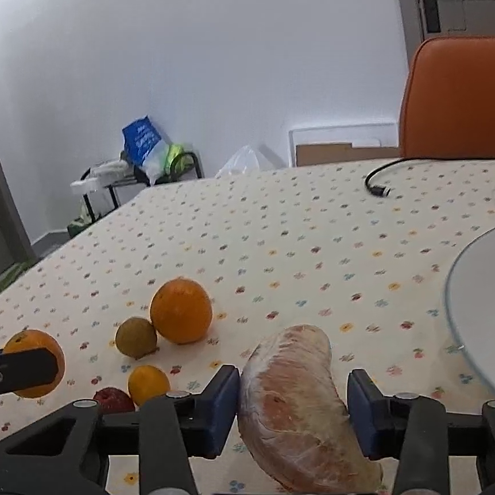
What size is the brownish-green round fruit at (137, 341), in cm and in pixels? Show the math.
Physical size ~ 2.6 cm
Edges: (127, 319), (144, 357)
Apparent size = sqrt((144 - 127)**2 + (357 - 319)**2) = 42 px
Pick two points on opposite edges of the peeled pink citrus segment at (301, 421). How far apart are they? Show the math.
Physical size ~ 3.1 cm
Edges: (245, 444), (344, 404)
Apparent size = sqrt((344 - 245)**2 + (444 - 404)**2) = 107 px
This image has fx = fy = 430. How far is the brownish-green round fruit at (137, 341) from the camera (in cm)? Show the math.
Distance = focal length * physical size / apparent size = 430 * 2.6 / 42 = 26.6 cm
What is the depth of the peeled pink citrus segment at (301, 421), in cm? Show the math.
Distance = focal length * physical size / apparent size = 430 * 3.1 / 107 = 12.5 cm
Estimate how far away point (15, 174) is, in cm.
225.1
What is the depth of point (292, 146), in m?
1.737
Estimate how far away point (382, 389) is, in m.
0.205
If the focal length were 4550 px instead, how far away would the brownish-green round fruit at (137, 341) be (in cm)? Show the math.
Distance = focal length * physical size / apparent size = 4550 * 2.6 / 42 = 281.7 cm
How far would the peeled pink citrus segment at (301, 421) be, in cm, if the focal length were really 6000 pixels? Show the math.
Distance = focal length * physical size / apparent size = 6000 * 3.1 / 107 = 173.8 cm
